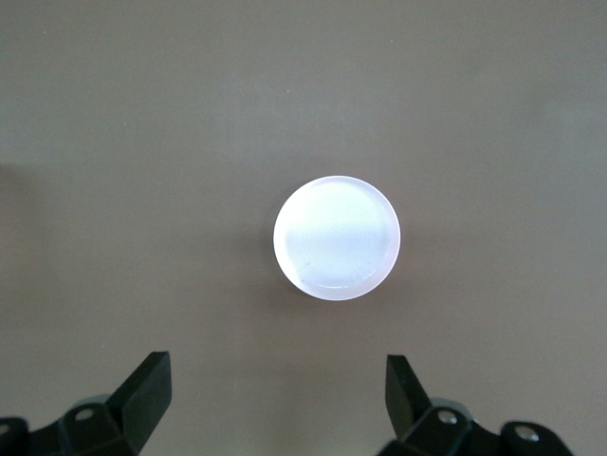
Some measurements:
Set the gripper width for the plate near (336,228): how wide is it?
Something like 7.3 inches.

